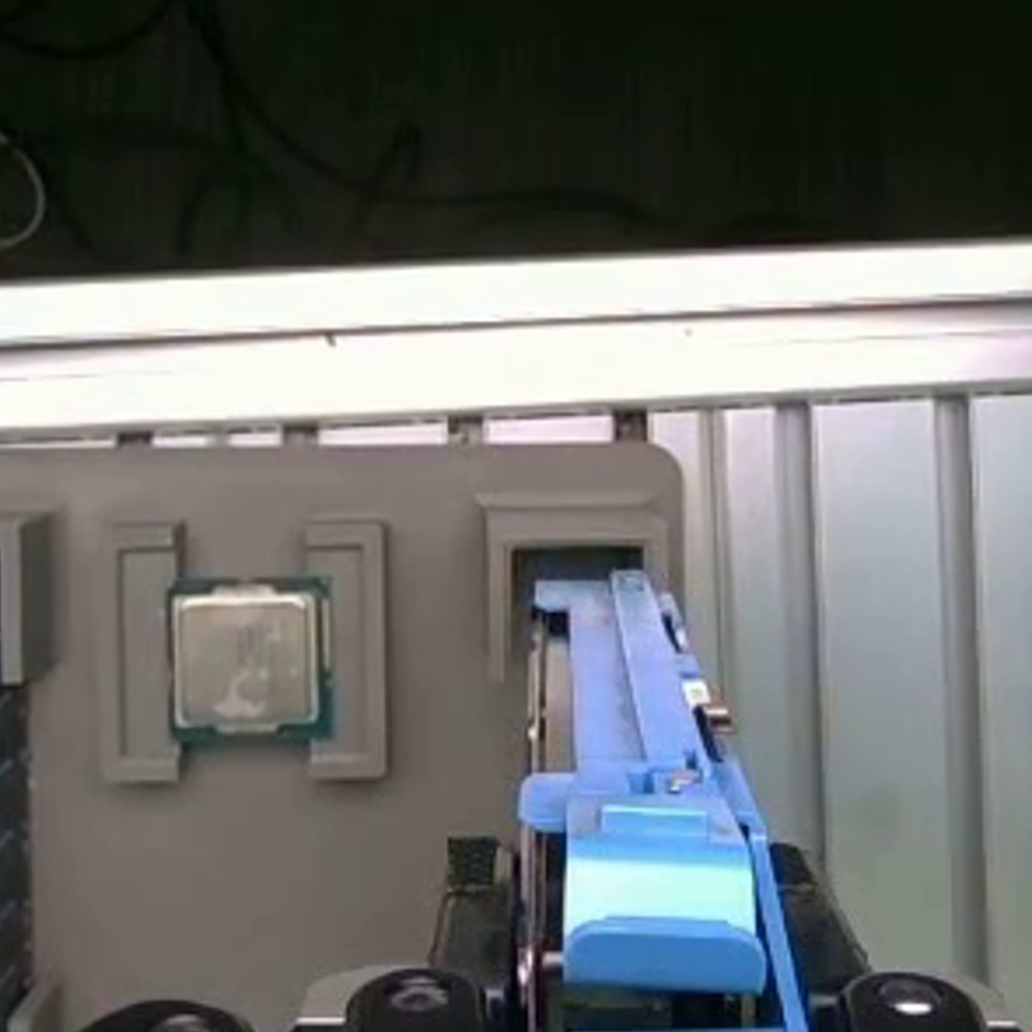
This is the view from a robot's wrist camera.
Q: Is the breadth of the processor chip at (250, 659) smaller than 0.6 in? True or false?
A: false
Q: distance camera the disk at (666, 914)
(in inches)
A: approx. 4.8 in
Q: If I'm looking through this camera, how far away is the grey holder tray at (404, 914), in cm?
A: approx. 32.5 cm
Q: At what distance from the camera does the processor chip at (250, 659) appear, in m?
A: approx. 0.312 m
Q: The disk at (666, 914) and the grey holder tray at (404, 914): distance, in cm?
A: approx. 22.2 cm
